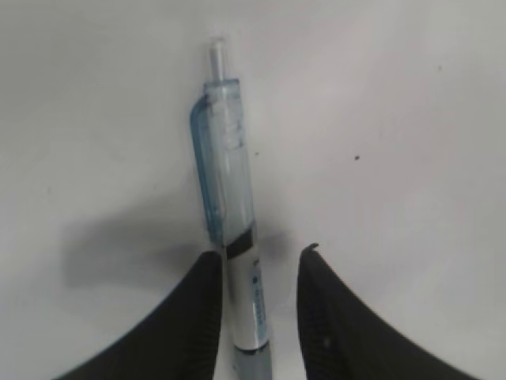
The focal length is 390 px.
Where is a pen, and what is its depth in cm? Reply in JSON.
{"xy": [217, 114], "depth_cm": 10.9}
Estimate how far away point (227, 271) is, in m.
0.12
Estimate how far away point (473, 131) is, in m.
0.13
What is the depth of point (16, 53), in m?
0.10
